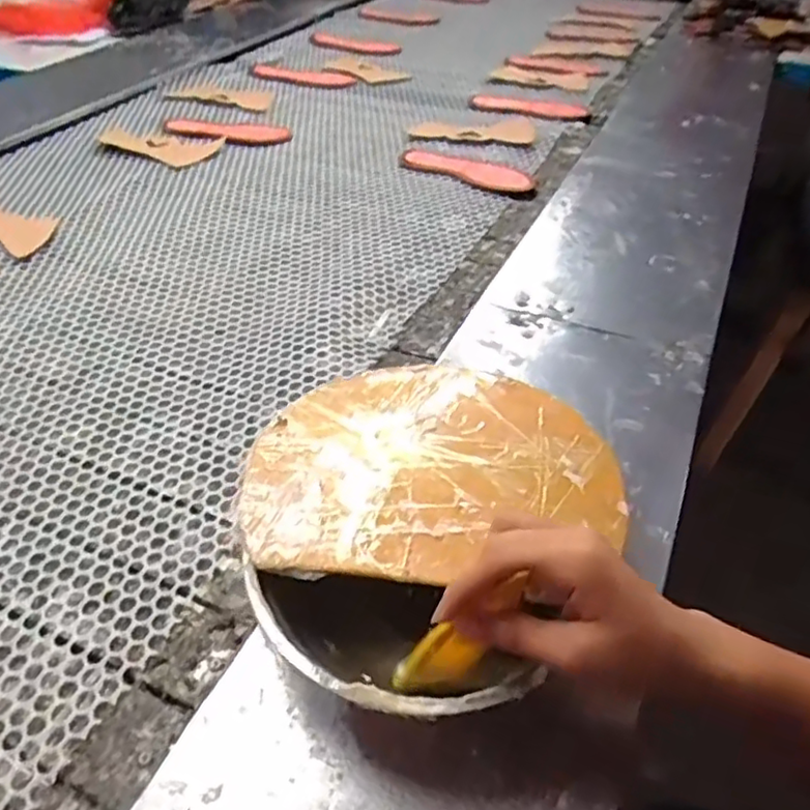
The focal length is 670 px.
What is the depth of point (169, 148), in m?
1.070
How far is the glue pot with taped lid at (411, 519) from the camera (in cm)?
45.2
